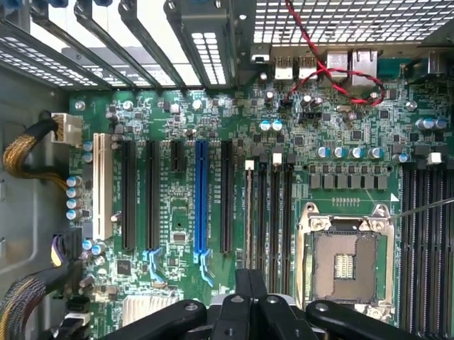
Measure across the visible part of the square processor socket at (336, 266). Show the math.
True size ~ 4.8 cm
Edge pixels: (314, 266), (375, 268)
Size in pixels = sqrt((375 - 314)**2 + (268 - 266)**2) = 61 px
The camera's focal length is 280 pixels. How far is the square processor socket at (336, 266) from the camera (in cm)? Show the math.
Depth = focal length * true size / size in pixels = 280 * 4.8 / 61 = 22.0 cm
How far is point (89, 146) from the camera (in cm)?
22.9
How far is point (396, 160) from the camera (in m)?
0.219
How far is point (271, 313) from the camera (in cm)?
8.9
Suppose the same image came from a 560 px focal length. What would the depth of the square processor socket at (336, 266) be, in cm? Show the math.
Depth = focal length * true size / size in pixels = 560 * 4.8 / 61 = 44.1 cm
